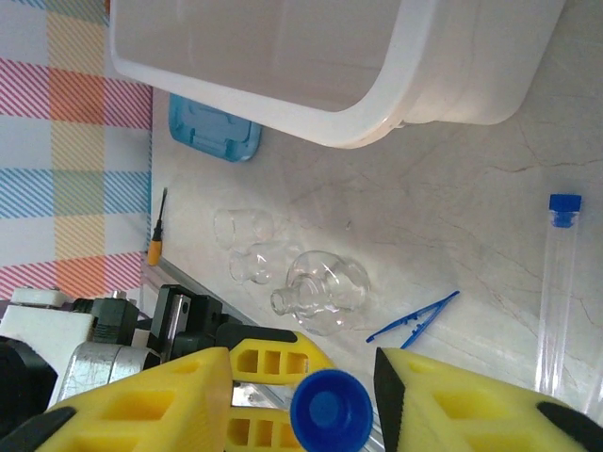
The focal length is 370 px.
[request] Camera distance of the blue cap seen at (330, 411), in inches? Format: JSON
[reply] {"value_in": 6}
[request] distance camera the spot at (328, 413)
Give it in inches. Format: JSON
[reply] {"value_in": 6}
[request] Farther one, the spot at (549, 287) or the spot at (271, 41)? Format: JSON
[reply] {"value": "spot at (271, 41)"}
